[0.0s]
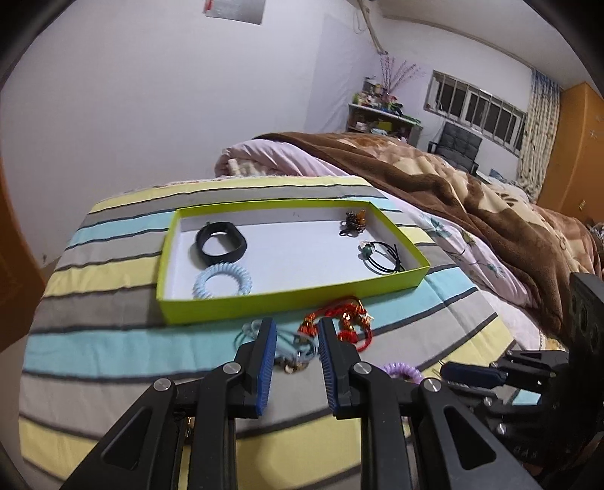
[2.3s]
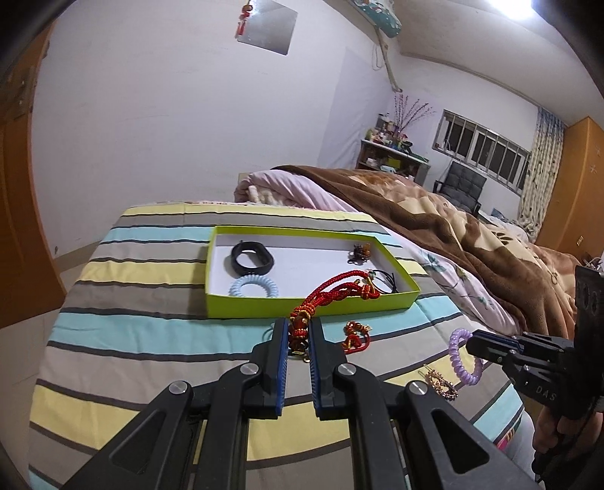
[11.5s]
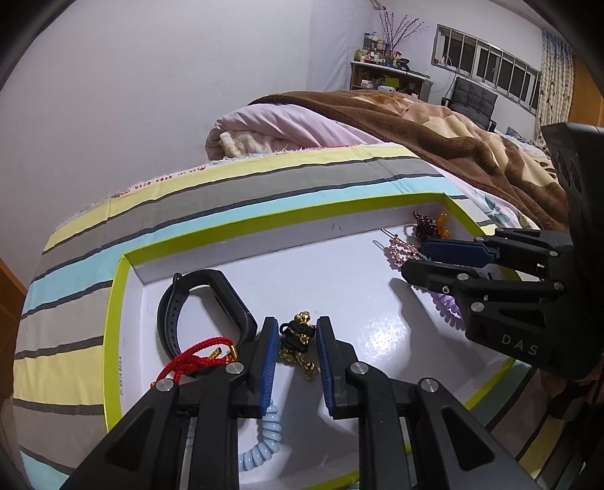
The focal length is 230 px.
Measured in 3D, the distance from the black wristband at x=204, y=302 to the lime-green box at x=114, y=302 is 61mm.
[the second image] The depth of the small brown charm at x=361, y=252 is 378mm.
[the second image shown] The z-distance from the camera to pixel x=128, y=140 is 784mm.
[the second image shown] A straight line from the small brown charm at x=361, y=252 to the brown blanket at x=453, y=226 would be 649mm long.
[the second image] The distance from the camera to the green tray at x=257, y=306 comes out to 234mm.
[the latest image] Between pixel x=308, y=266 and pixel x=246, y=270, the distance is 43mm.
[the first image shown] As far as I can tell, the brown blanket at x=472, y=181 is 687mm from the camera.
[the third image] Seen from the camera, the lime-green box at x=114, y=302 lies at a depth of 104mm.
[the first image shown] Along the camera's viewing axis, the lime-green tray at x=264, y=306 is 189mm out.
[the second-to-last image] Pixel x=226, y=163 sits 1297mm from the camera.
